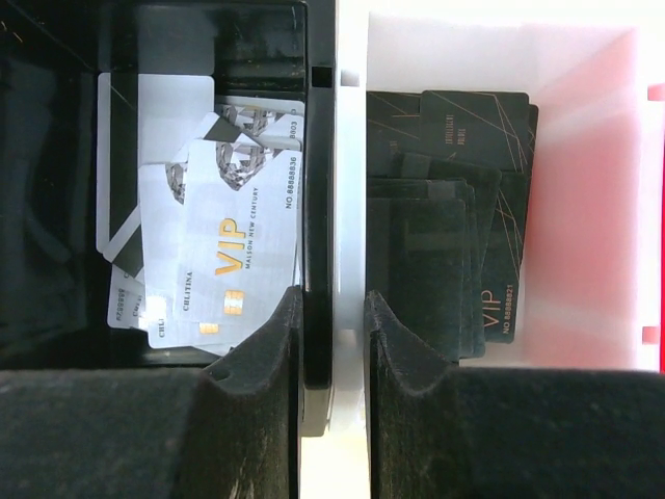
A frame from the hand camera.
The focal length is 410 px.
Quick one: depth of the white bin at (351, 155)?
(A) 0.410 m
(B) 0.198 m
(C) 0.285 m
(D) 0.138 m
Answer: (D) 0.138 m
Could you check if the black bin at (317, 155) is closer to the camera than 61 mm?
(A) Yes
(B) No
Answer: (B) No
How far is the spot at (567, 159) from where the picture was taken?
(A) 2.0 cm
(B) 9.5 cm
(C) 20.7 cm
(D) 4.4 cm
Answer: (C) 20.7 cm
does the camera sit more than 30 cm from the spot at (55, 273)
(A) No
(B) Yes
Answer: (A) No
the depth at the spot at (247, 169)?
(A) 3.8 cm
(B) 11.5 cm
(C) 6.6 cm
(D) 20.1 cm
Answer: (D) 20.1 cm
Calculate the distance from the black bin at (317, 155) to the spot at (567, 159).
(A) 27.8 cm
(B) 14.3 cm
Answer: (B) 14.3 cm
